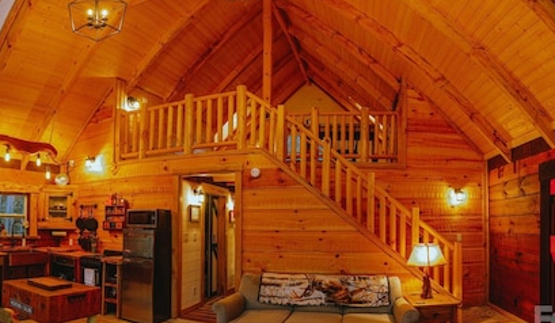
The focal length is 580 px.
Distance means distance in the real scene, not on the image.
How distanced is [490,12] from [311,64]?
7.46 metres

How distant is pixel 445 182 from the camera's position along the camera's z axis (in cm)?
988

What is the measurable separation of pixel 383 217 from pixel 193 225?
3.33 meters

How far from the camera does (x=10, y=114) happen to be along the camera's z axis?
9.69 m

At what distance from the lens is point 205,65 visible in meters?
11.6

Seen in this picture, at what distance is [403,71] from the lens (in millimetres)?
9694

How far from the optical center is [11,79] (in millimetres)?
9010

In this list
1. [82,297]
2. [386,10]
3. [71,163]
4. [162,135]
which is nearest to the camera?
[82,297]

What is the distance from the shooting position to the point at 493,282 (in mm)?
9638

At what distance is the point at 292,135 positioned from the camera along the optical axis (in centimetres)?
847

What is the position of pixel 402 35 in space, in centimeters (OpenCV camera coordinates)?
(177, -179, 830)

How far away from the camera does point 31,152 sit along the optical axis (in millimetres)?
10057

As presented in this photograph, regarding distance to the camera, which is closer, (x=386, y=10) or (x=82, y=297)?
(x=82, y=297)

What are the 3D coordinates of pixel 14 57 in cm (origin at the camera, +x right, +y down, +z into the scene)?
(-406, -160, 866)

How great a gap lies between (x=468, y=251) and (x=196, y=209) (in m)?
4.54

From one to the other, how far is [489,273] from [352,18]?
15.6 feet

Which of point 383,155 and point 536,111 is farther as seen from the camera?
point 383,155

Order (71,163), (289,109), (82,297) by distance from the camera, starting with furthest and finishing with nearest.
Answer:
(289,109), (71,163), (82,297)

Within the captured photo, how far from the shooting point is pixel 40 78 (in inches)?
366

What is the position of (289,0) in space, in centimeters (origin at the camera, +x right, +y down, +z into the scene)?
(21, -285, 1020)

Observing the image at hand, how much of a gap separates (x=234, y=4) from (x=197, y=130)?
3050 mm

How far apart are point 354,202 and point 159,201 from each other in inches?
122

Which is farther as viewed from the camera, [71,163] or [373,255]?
[71,163]
